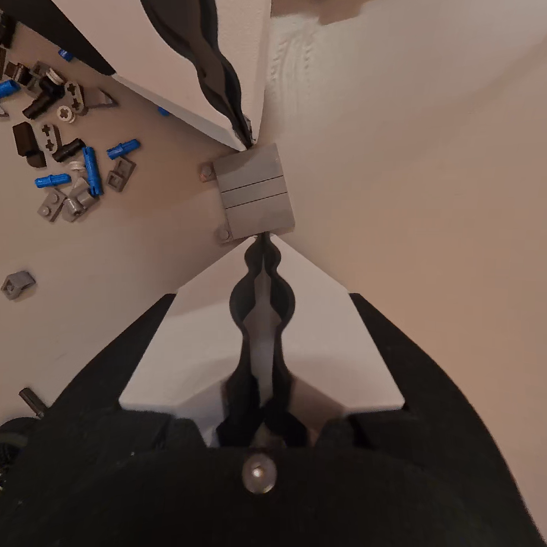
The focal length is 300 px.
Give me the direct distance from point (x=32, y=198) to point (x=416, y=274).
A: 36.5 cm
B: 20.4 cm
B

Who's closer to the camera, point (x=265, y=2) or point (x=88, y=265)?
A: point (x=265, y=2)
B: point (x=88, y=265)
A

Where along the depth axis is point (x=416, y=274), counting from the camera?
A: 15.6 cm
B: 7.6 cm
A

please estimate depth for point (x=53, y=33)
A: 4.6 cm
B: 7.8 cm
B

How far apart, point to point, are point (x=265, y=2) and point (x=285, y=31)?
A: 2.4 cm
B: 1.6 cm
C: 5.7 cm
D: 3.7 cm
C

